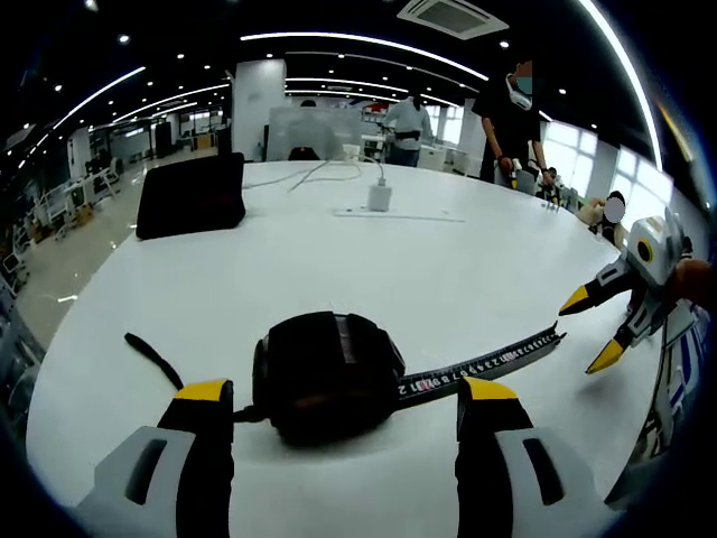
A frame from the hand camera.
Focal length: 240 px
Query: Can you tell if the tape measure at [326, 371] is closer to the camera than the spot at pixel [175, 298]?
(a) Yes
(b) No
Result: (a) Yes
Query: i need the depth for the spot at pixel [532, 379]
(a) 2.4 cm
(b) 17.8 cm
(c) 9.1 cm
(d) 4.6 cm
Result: (b) 17.8 cm
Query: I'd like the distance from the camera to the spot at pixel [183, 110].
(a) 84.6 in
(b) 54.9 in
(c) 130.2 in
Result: (c) 130.2 in
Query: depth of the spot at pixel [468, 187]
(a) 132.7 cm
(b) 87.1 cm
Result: (b) 87.1 cm
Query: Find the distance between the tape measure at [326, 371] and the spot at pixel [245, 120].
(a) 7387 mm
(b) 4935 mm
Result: (b) 4935 mm
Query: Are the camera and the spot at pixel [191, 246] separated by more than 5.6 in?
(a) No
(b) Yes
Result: (b) Yes
